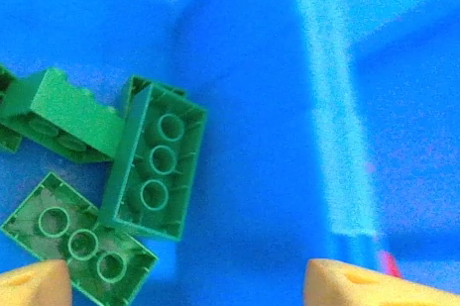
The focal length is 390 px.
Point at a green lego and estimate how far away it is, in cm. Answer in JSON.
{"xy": [56, 224], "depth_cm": 17.2}
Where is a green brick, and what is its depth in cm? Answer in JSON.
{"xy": [148, 189], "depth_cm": 17.6}
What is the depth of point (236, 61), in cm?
17.3
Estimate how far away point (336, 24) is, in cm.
14.4
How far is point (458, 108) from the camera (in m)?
0.23
